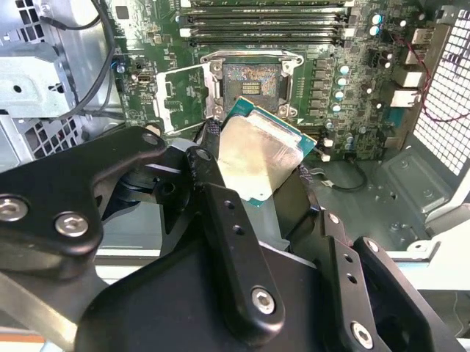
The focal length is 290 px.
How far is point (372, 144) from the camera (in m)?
0.342
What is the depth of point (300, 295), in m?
0.077
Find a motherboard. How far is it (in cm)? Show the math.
Location: (325, 65)
Endpoints: (116, 80), (421, 80)
Apparent span = 421 − 116 = 305 px
Physical span ≈ 30.1 cm
Depth = focal length × physical span ÷ apparent span = 290 × 30.1 ÷ 305 = 28.6 cm
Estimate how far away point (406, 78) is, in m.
0.270
